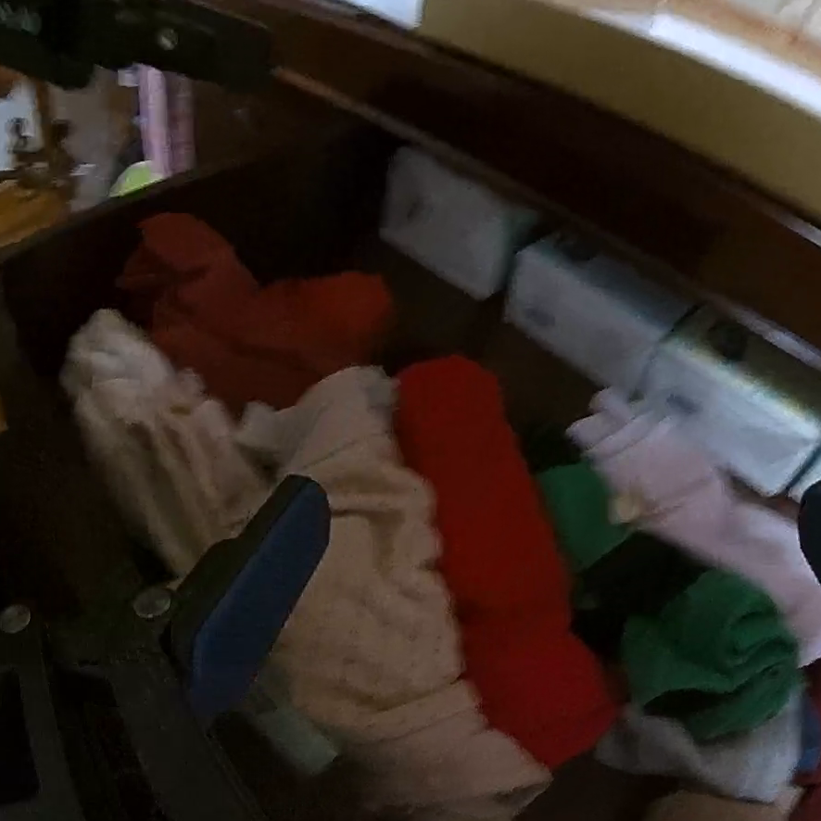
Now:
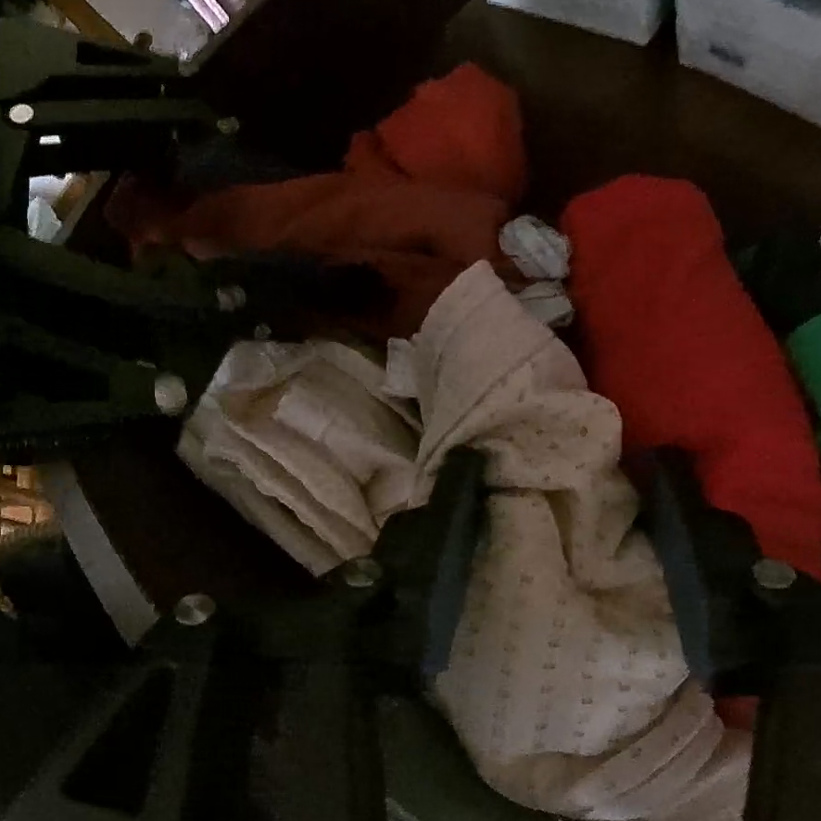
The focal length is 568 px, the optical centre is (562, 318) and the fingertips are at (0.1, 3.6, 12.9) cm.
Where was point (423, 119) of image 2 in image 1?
[329, 287]
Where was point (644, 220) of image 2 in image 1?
[455, 385]
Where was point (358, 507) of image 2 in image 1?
[220, 509]
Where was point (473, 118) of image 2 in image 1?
[361, 300]
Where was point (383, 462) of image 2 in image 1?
[249, 482]
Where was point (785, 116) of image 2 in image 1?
[569, 368]
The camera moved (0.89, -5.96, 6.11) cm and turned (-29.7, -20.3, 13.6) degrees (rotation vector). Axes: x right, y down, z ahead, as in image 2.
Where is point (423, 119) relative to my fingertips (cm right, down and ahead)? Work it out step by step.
Match in image 1: (329, 287)
Lens distortion: too large to triangulate
Depth ≈ 18.3 cm
Right of the camera ≈ -4.8 cm
Down from the camera ≈ -6.9 cm
From the fingertips = (right, down, depth) - fingertips = (-4.8, -6.9, 18.3) - (0.1, 3.6, 12.9) = (-4.9, -10.5, 5.4) cm
Would closing now pinch that exact spot? no
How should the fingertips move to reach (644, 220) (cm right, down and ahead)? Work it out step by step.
Match in image 1: (455, 385)
Lens distortion: small
Corrected for the turn = (455, 385) rotated by (29.7, 20.3, -13.6) degrees = (643, 77)
Disparity in y = 77 - 220 = -143 px
Pixels from centre = 77 - 318 = -241 px
Depth = (focal length · move down - pixels from centre · move ahead) / disparity = (568 · (-5.96) - (-241) · 6.11) / (-143) = (-3385.28 - (-1472.51)) / (-143) = -1912.77 / (-143) = 13.4 cm
Right of the camera = (x - centre x) · depth / focal length = (644 - 562) · 13.4 / 568 = 1.9 cm
Down from the camera = (y - centre y) · depth / focal length = (220 - 318) · 13.4 / 568 = -2.3 cm
From the fingertips = (right, down, depth) - fingertips = (1.9, -2.3, 13.4) - (0.1, 3.6, 12.9) = (1.8, -5.9, 0.5) cm
Would closing now pinch that exact spot? no
